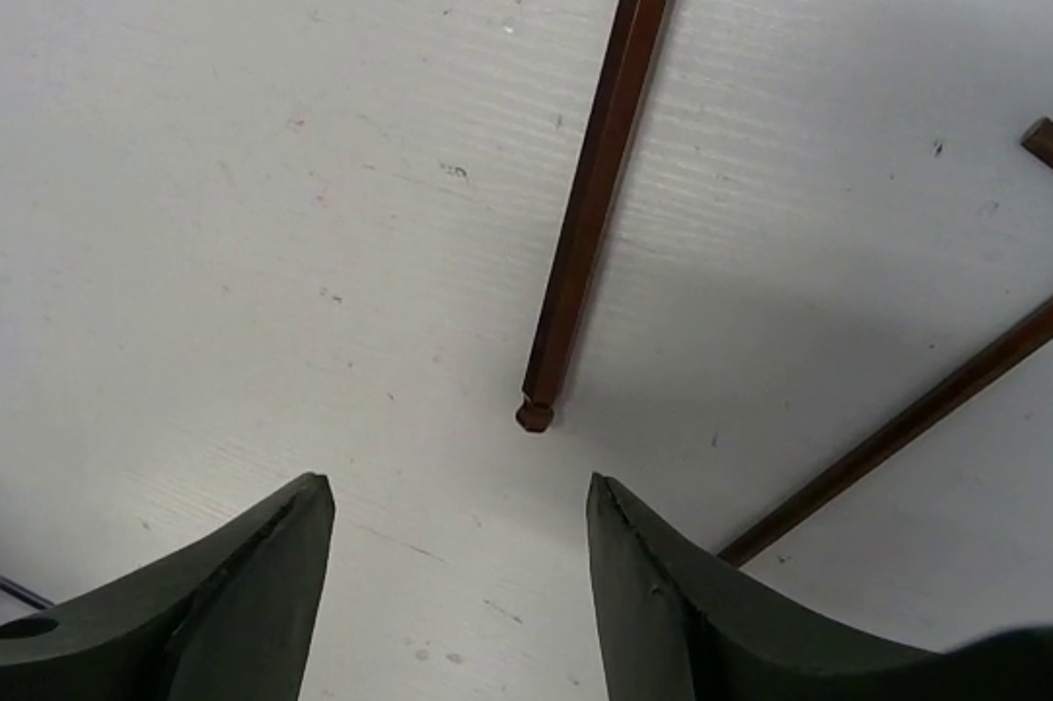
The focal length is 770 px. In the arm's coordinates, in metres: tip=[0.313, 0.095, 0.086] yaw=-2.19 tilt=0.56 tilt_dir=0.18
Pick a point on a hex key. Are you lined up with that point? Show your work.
Hex key: pixel (1046, 141)
Where the gripper would land: (577, 351)
Error right in the picture ≈ 0.090 m
Error up in the picture ≈ 0.062 m
Picture right, in the arm's axes = (cos(yaw), sin(yaw)) = (cos(-2.19), sin(-2.19)) = (-0.580, -0.814)
Picture up, in the arm's axes = (-sin(yaw), cos(yaw)) = (0.814, -0.580)
Move = error right · picture right + error up · picture up = 0.090 · (-0.580, -0.814) + 0.062 · (0.814, -0.580) = (-0.002, -0.109) m
Target = tip + move = (0.313, 0.095) + (-0.002, -0.109) = (0.311, -0.014) m
Distance to move = √((-0.002)² + (-0.109)²) = 0.109 m
Lined up (within 0.02 m)? 0.109 ≥ 0.02, so no
